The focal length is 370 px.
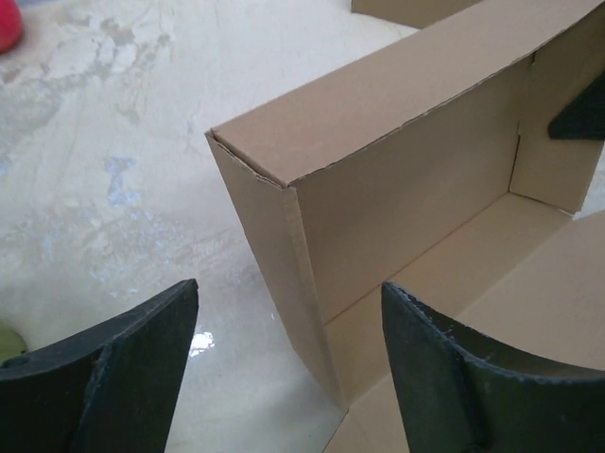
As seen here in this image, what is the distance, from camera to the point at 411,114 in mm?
146

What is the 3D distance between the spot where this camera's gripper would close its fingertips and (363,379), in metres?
0.149

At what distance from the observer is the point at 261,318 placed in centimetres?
33.7

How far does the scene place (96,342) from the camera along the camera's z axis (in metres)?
0.085

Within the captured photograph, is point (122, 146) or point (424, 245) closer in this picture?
point (424, 245)

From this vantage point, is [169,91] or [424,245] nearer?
[424,245]

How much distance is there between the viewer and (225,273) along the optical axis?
1.140 feet

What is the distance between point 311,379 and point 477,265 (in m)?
0.173

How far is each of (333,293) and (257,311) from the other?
96 mm

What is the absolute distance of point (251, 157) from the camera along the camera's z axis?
0.139 m

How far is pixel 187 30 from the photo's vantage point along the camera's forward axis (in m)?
0.435

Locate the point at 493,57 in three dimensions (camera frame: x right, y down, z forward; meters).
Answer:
(0.087, -0.081, 0.172)

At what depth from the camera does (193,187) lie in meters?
0.373

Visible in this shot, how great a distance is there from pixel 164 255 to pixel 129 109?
0.172m

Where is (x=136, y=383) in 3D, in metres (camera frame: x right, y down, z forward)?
(-0.044, 0.040, 0.094)

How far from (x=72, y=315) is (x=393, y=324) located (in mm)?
316

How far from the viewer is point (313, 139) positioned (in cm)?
14.2

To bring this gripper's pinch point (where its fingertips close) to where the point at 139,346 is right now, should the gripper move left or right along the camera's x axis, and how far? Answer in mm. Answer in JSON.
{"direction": "left", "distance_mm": 36}

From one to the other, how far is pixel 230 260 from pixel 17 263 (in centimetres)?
19.6

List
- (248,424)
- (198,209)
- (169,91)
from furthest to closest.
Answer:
(169,91), (198,209), (248,424)

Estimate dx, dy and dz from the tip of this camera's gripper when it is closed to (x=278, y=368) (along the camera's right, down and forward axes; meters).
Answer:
(-0.018, 0.098, 0.176)

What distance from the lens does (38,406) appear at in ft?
0.194

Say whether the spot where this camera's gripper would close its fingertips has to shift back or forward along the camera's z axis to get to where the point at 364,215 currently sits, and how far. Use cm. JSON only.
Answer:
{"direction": "forward", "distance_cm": 9.9}

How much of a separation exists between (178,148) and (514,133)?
318mm

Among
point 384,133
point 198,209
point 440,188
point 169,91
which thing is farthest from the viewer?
point 169,91

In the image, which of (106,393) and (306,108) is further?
(306,108)

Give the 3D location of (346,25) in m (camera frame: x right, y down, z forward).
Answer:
(0.047, -0.254, 0.453)
